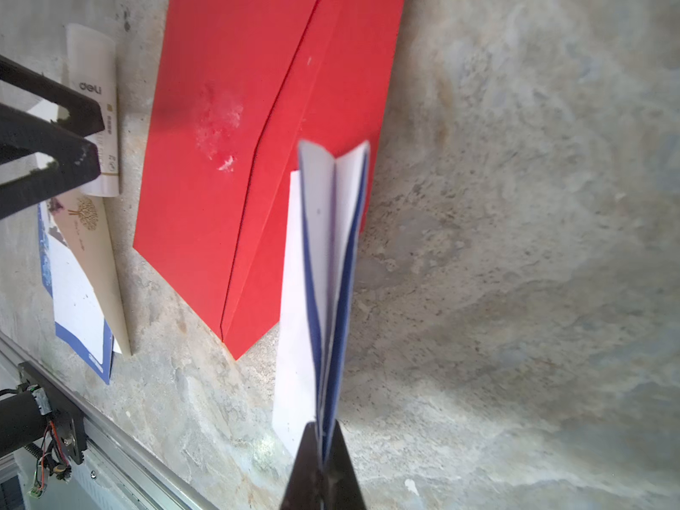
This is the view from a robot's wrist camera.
Q1. Pixel (253, 485) is how far from the camera in inches?
A1. 7.1 inches.

Q2. The unsealed envelope seen at (209, 199) is how far from the camera in inches?
A2. 6.5 inches.

Q3. Pixel (431, 20) is how far from the camera in inches?
A3. 4.2 inches.

Q4. Pixel (421, 316) is how far from the camera in inches?
A4. 4.7 inches.

Q5. Pixel (205, 347) is how far from the camera in inches?
A5. 7.3 inches.

Q6. Pixel (253, 304) is how far from the camera in inches?
A6. 6.2 inches.

Q7. So how far away from us is pixel (161, 493) in this picture in inches?
A7. 9.4 inches.

